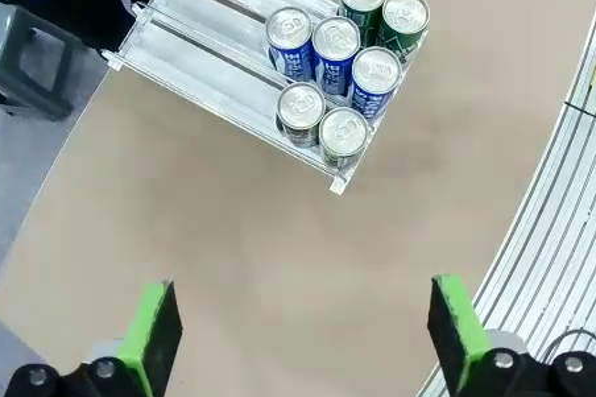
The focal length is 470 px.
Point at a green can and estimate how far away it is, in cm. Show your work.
Location: (404, 23)
Edges: (382, 15), (422, 35)
Size in pixels = sqrt((422 - 382)^2 + (35 - 15)^2) = 45 px
Real size: about 4.8 cm
Distance = focal length * real size / size in pixels = 470 * 4.8 / 45 = 50.1 cm
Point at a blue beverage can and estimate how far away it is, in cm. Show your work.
Location: (336, 40)
Edges: (315, 57), (352, 57)
Size in pixels = 352 - 315 = 37 px
Real size: about 3.9 cm
Distance = focal length * real size / size in pixels = 470 * 3.9 / 37 = 49.5 cm
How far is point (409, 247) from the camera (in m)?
0.587
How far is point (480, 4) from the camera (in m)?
0.643
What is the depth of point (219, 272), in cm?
59.0
